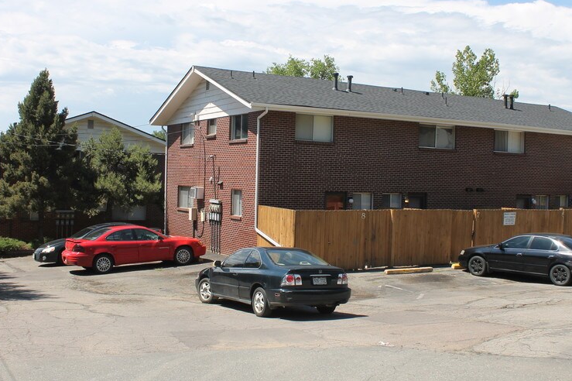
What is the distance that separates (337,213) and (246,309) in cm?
632

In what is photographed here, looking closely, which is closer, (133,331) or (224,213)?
(133,331)

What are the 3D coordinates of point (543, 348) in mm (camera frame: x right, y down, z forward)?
(3969, 2424, 10514)

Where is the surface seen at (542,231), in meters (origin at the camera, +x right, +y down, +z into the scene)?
(9.56, 1.54, 25.36)

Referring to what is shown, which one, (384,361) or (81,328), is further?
(81,328)

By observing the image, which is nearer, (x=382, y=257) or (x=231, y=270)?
(x=231, y=270)

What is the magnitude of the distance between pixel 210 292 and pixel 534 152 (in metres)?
18.3

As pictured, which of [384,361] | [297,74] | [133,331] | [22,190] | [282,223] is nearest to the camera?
[384,361]

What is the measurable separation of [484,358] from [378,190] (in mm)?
15177

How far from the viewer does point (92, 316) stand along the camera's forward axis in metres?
14.0

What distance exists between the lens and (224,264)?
15214 mm

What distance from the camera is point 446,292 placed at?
1786 cm

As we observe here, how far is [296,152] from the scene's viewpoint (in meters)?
23.1

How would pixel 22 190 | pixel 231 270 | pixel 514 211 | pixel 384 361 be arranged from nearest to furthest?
pixel 384 361 → pixel 231 270 → pixel 514 211 → pixel 22 190

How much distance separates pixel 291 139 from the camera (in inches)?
905

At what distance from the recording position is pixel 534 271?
1925 centimetres

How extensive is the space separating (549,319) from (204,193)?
16.2 metres

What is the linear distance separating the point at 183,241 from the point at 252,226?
2527 millimetres

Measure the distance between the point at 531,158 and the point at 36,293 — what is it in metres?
20.5

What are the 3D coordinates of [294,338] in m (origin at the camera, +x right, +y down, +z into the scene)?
(0.14, 2.48, 11.42)

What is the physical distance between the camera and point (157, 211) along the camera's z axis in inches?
1374

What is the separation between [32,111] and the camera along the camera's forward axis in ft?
98.7

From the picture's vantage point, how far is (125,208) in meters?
31.3
